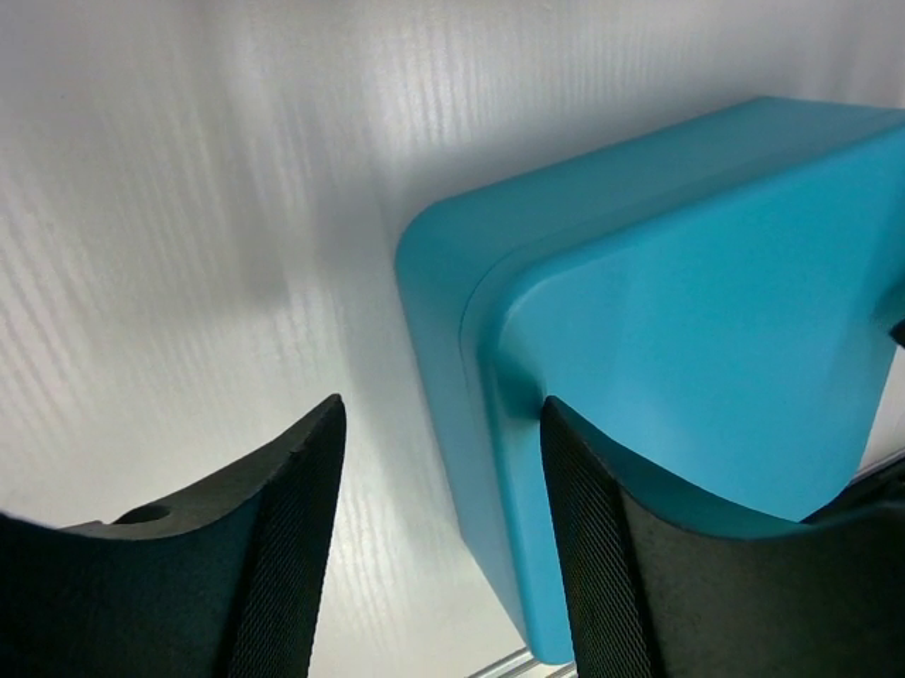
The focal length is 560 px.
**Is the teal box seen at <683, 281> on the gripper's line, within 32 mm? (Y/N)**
N

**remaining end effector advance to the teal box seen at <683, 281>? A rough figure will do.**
The forward offset of the teal box seen at <683, 281> from the gripper's fingertips along the approach axis is 29 mm.

